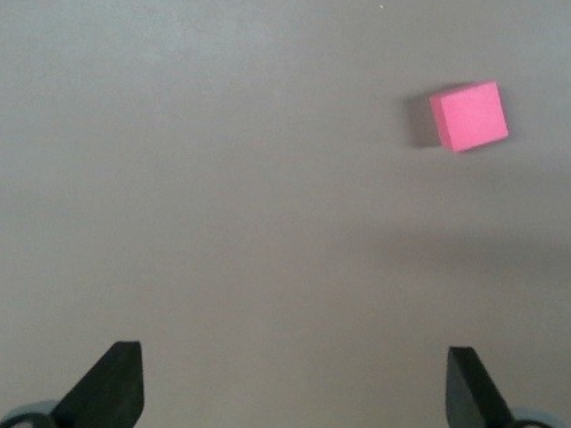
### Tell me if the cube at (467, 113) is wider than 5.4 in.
No

